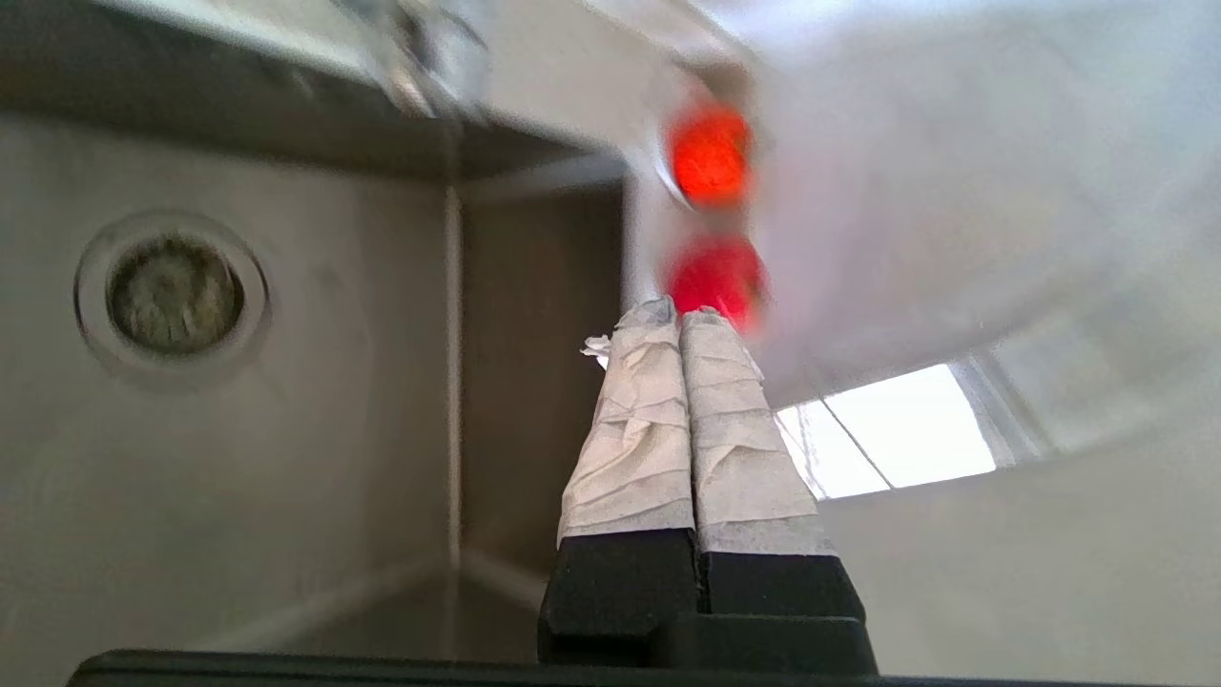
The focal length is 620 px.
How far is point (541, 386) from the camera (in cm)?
57.9
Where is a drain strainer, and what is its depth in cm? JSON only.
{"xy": [172, 289], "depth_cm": 44.2}
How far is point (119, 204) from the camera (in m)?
0.41
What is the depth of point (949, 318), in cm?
49.6
